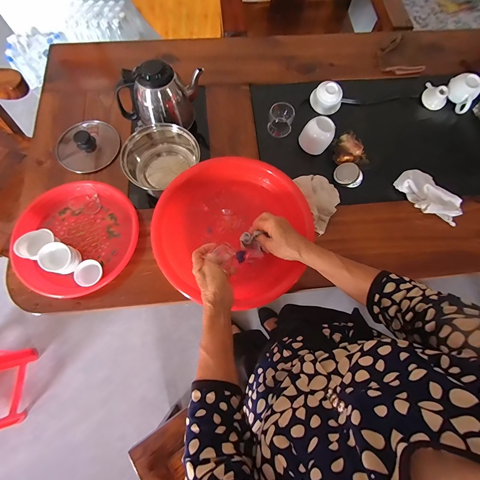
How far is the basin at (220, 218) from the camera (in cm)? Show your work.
Endpoints: (150, 233), (314, 233)
True size ≈ 33.9 cm
Apparent size = 314 − 150 = 164 px
Focal length ≈ 250 px
Distance from the camera = focal length × true size / apparent size = 250 × 33.9 / 164 = 51.7 cm
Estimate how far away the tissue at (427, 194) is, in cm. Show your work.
Endpoints: (395, 180), (456, 224)
True size ≈ 17.7 cm
Apparent size = √((456 − 395)² + (224 − 180)²) = 75 px
Distance from the camera = focal length × true size / apparent size = 250 × 17.7 / 75 = 59.0 cm
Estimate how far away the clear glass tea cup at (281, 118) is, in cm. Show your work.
Endpoints: (281, 101), (281, 138)
True size ≈ 9.4 cm
Apparent size = 138 − 101 = 37 px
Distance from the camera = focal length × true size / apparent size = 250 × 9.4 / 37 = 63.5 cm
